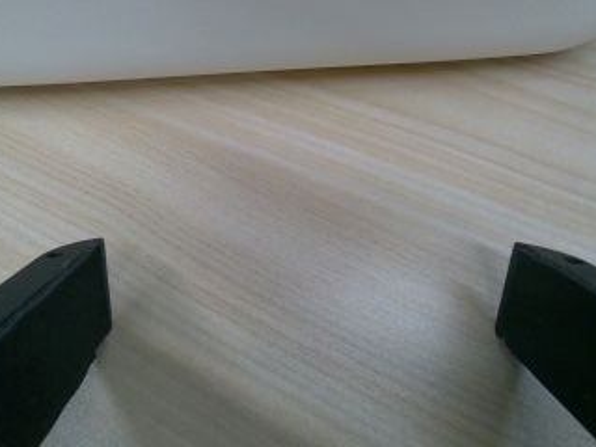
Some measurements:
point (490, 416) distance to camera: 0.114m
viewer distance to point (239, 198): 0.140m
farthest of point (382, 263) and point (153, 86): point (153, 86)
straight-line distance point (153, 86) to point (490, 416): 0.161m
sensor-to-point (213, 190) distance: 0.141m
